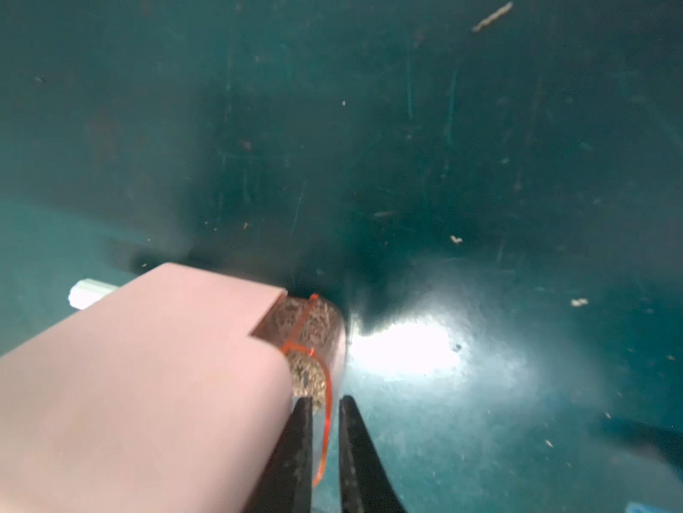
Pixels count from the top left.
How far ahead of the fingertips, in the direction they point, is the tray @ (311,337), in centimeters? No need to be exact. 1 cm.
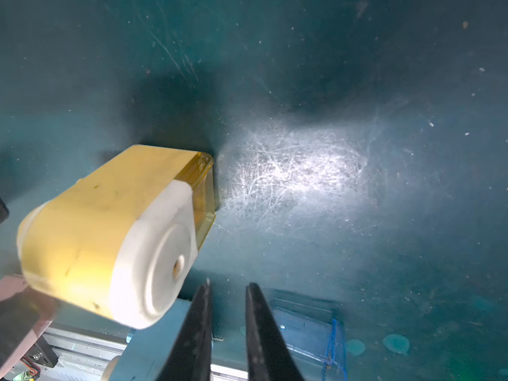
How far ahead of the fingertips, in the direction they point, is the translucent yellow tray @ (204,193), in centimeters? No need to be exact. 6 cm.
